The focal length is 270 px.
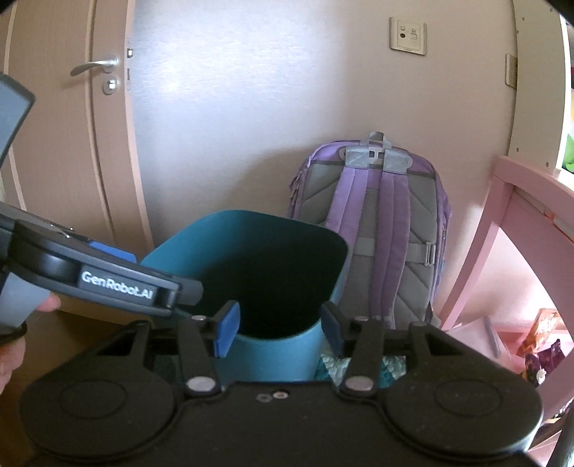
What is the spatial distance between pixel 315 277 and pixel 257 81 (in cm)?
47.3

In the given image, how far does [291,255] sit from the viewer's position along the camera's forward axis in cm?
42.6

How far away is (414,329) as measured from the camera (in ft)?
0.271

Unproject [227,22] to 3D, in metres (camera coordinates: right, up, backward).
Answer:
(-0.136, 0.549, -0.476)

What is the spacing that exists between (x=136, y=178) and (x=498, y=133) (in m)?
0.965

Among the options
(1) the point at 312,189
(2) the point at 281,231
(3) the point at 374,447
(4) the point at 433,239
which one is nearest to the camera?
(3) the point at 374,447

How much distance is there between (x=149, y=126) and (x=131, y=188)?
0.195 meters

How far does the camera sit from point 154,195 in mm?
801

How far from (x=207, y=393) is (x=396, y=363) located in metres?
0.545

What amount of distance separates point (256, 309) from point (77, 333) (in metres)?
1.034

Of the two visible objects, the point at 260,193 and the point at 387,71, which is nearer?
the point at 387,71

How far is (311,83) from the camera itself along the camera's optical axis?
52.4 cm

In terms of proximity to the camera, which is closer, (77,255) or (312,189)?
(77,255)

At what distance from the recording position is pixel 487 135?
0.448 metres

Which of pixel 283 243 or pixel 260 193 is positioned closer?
pixel 283 243

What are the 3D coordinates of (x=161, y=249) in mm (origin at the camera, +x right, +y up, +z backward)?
(-157, -6, -320)

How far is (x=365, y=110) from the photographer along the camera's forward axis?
0.525m

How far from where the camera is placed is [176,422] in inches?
1.67

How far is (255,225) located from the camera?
1.393 feet

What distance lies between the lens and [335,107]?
0.540 metres

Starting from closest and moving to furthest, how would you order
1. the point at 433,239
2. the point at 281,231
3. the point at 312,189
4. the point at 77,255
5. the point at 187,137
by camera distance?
the point at 77,255, the point at 281,231, the point at 433,239, the point at 312,189, the point at 187,137

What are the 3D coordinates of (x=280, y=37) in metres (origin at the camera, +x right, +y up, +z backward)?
(-0.006, 0.479, -0.479)

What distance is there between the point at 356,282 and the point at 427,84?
1.535 ft
